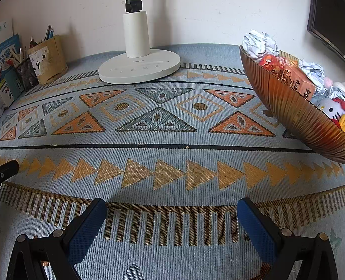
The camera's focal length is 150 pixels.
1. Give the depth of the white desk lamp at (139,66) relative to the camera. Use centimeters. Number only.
23.9
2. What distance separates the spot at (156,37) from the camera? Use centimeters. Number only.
30.8
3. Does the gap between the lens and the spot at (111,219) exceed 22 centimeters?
No.
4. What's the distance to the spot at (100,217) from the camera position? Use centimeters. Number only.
9.1
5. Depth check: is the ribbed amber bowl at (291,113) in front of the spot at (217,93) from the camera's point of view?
Yes.
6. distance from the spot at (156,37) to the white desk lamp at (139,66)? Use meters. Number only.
0.138
